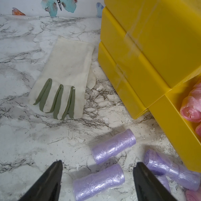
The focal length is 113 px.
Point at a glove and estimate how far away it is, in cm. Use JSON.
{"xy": [66, 73], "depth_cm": 33.2}
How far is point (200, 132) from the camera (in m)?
0.218
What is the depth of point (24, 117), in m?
0.282
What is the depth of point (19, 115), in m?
0.283
